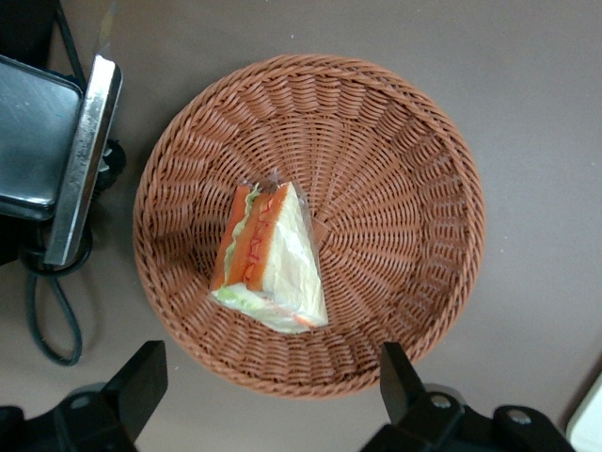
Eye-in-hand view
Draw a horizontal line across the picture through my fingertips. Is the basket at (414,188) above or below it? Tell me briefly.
The basket at (414,188) appears above the fingertips in the picture.
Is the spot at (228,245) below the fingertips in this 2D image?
No.
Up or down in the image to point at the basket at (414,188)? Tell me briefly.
It's up.
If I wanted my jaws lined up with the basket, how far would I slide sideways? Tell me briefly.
That's 11.7 cm right.
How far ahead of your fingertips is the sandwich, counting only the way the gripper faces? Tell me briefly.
8.3 cm in the pointing direction.
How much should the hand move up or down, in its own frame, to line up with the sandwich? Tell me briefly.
Should be 1.6 cm up.
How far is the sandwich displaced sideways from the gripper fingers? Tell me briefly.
Approximately 0.7 cm left.
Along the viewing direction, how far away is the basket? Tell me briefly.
Roughly 34.0 cm from the viewpoint.
